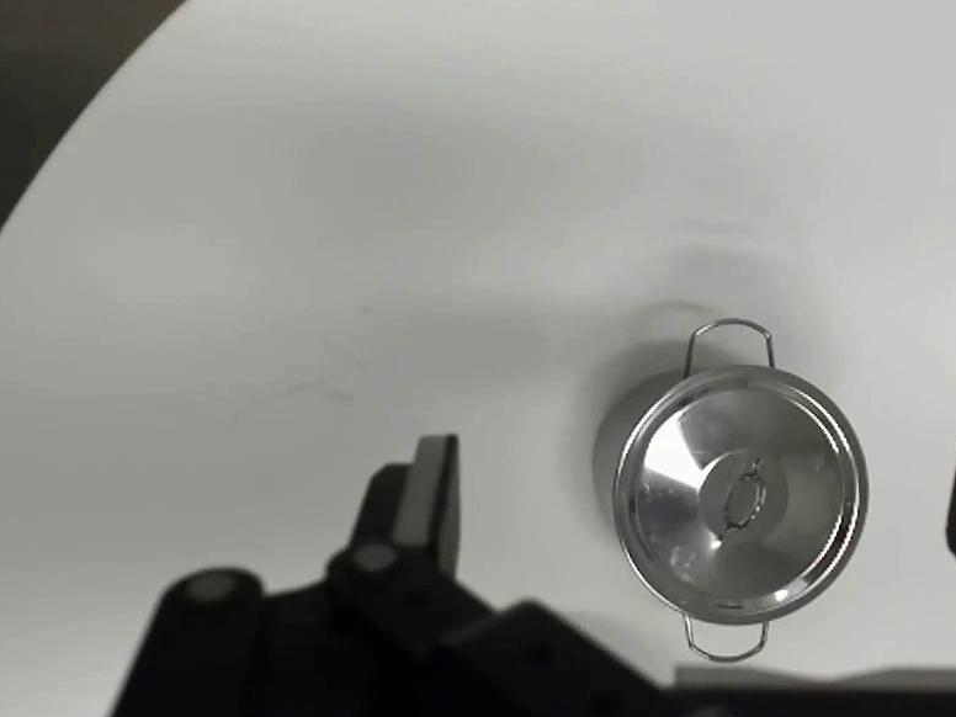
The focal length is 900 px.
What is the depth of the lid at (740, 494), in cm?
34.6
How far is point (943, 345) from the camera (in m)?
0.432
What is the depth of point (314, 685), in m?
0.111
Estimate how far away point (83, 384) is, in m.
0.383
